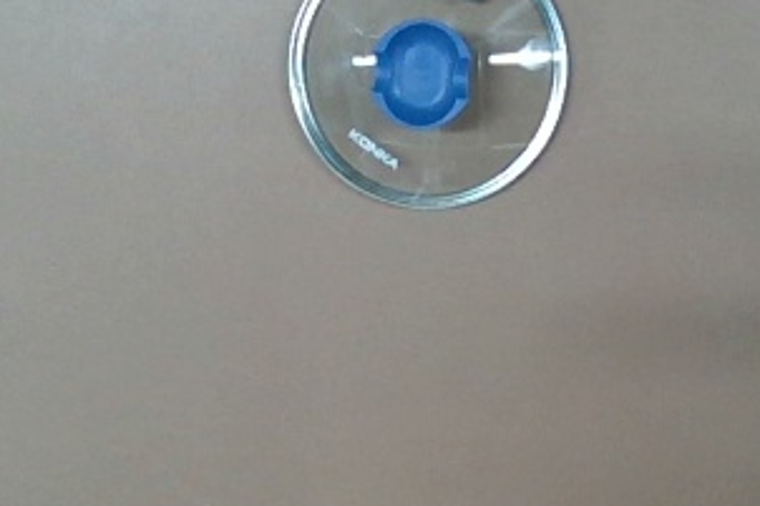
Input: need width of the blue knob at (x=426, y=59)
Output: 5.3 cm
